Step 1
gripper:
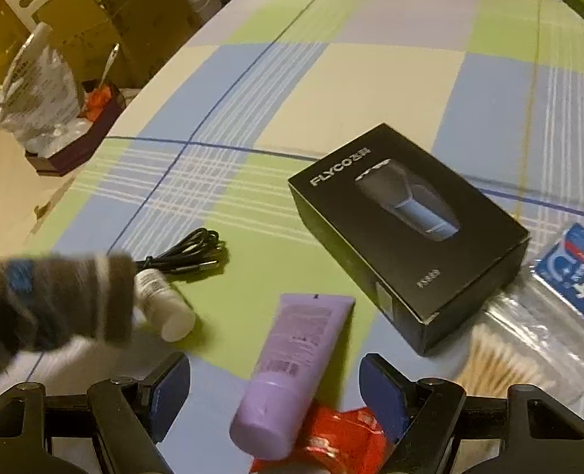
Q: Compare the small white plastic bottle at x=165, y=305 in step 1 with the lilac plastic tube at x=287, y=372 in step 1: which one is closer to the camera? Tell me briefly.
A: Going with the lilac plastic tube.
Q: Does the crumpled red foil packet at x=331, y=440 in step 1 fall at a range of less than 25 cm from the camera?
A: Yes.
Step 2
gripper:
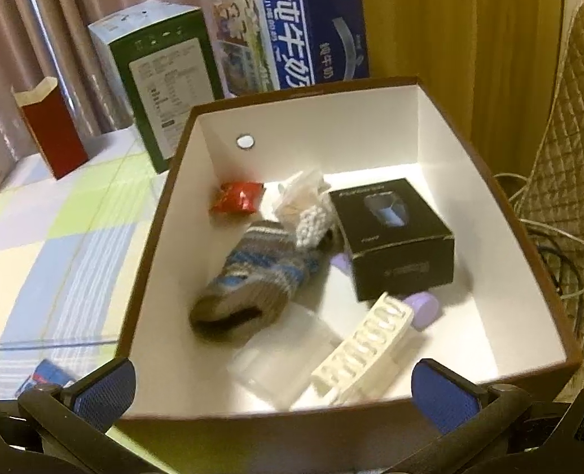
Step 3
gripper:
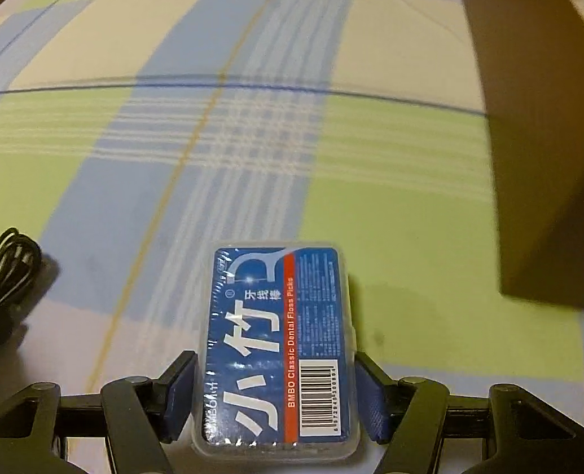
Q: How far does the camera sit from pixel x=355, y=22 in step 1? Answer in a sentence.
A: Pixel x=355, y=22 in step 1 sits about 44.2 cm away.
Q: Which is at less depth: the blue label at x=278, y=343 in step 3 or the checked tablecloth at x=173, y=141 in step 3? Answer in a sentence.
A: That would be the blue label.
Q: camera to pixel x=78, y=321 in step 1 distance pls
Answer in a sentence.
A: It's 19.1 cm away.
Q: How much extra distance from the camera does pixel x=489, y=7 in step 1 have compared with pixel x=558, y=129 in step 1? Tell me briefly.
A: Close to 12.4 cm.
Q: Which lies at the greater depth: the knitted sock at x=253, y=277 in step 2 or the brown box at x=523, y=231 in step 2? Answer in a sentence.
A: That would be the knitted sock.
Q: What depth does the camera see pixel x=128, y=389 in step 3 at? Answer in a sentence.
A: I'd estimate 8.9 cm.
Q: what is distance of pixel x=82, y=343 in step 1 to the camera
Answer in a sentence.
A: Pixel x=82, y=343 in step 1 sits about 27.7 cm away.
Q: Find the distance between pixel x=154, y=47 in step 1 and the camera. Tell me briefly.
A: Maybe 112.7 cm.
